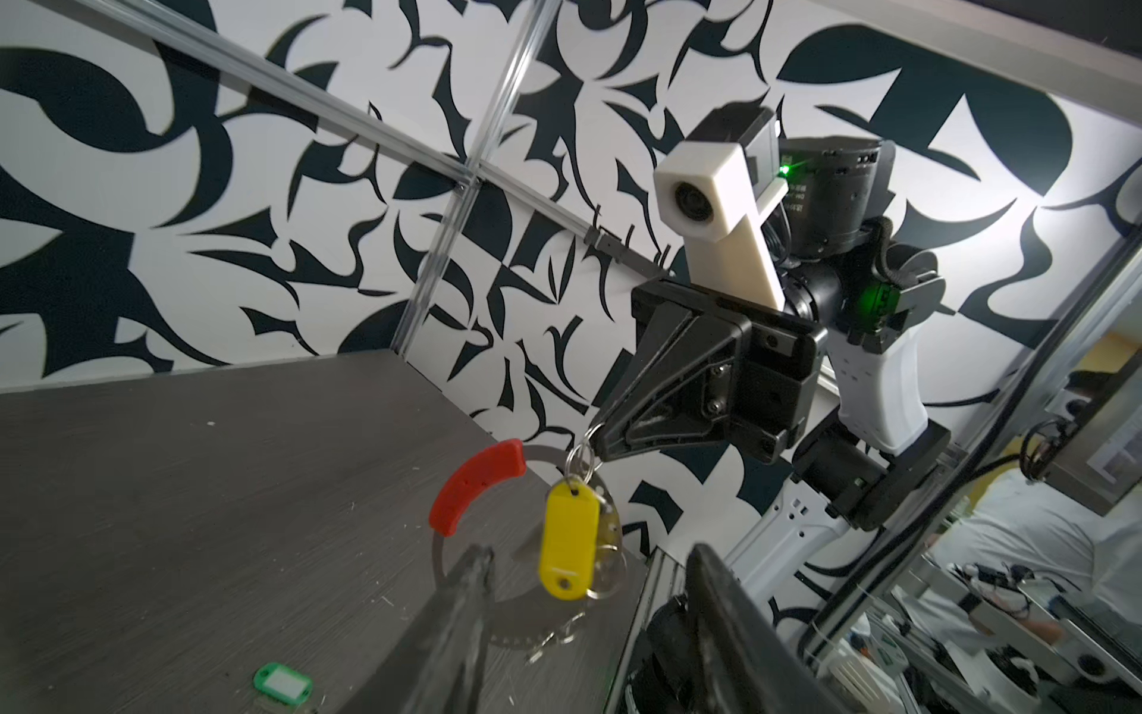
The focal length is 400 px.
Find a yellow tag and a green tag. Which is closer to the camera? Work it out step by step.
Yellow tag: pixel (573, 504), depth ≈ 16.0 cm
Green tag: pixel (279, 682), depth ≈ 34.7 cm
Depths: 16.0 < 34.7
Closer to the camera: yellow tag
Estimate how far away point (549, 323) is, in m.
0.856
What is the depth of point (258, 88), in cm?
51.6
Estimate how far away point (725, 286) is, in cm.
20.7
